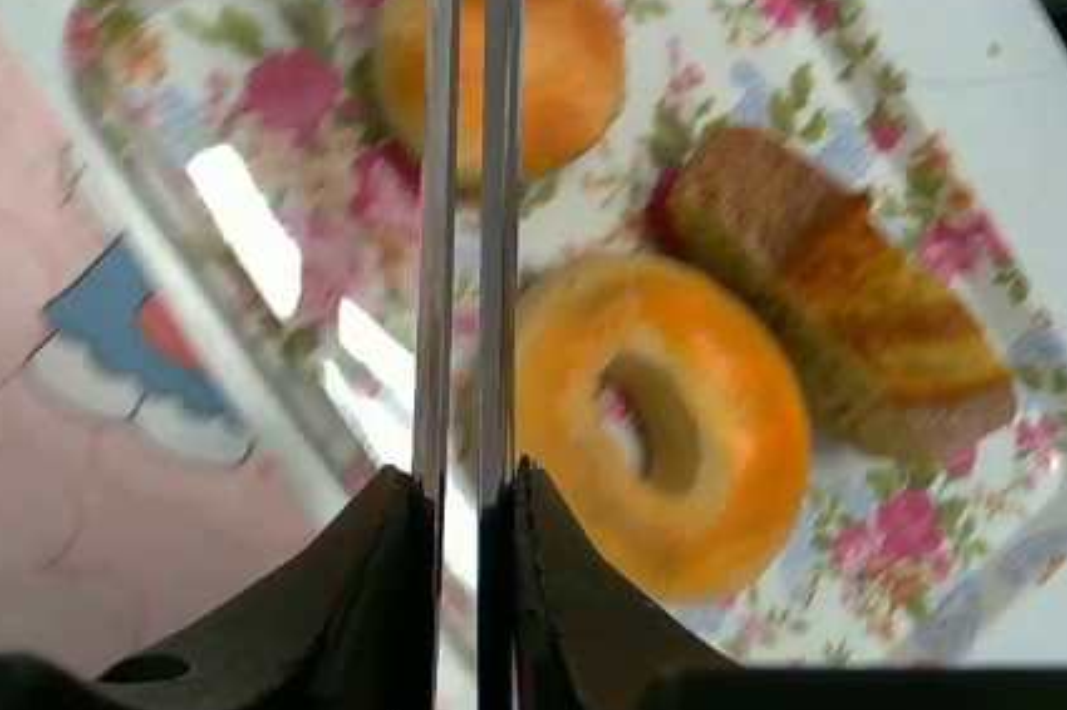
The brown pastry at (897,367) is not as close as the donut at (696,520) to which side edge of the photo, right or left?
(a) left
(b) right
(a)

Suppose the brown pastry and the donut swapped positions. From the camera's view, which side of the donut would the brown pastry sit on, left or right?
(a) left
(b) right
(a)

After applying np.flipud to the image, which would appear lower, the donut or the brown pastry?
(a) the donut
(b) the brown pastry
(b)

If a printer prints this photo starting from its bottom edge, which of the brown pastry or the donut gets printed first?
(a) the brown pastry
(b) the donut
(b)

